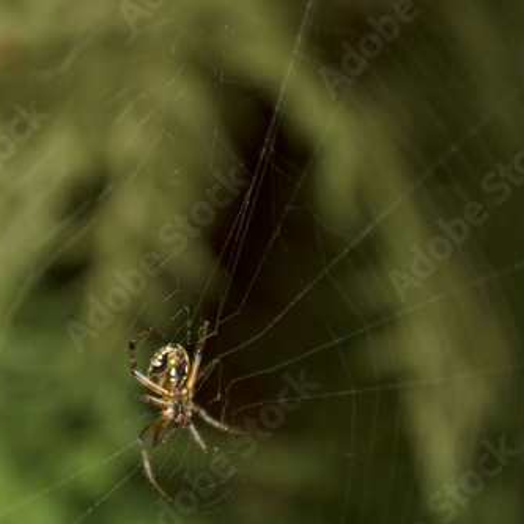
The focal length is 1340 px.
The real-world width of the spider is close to 0.012 m.
